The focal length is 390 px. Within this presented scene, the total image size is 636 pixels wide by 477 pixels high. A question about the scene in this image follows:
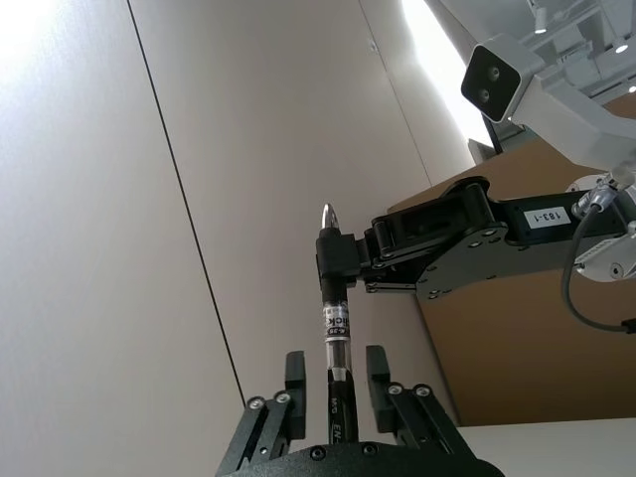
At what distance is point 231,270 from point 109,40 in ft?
1.319

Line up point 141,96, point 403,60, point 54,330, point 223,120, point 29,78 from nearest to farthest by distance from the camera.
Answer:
point 54,330 < point 29,78 < point 141,96 < point 223,120 < point 403,60

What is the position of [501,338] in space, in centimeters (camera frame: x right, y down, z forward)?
(44.7, 23.8, 94.2)

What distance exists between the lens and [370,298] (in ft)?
3.018

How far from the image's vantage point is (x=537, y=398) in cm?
90.5

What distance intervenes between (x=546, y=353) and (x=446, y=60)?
170.7cm

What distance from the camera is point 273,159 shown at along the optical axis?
0.804m

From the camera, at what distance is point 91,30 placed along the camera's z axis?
578mm

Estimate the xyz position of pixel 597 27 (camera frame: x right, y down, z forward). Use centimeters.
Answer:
(254.7, -193.3, 351.8)

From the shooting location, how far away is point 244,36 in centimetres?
85.3

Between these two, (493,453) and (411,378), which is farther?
(411,378)

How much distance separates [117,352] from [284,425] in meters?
0.408

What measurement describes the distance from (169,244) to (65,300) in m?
0.157

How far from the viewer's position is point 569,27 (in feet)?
11.395

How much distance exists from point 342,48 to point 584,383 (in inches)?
43.22

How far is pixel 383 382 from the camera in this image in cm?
16.1

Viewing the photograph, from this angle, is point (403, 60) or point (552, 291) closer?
point (552, 291)

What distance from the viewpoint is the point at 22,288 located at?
421mm

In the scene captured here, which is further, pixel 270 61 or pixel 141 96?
pixel 270 61

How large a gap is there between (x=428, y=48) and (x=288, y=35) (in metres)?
1.152

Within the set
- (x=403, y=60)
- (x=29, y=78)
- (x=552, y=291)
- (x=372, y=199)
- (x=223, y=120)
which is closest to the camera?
(x=29, y=78)

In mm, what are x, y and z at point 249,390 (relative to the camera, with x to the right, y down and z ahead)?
(-103, 231, 600)

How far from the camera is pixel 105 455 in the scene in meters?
0.433
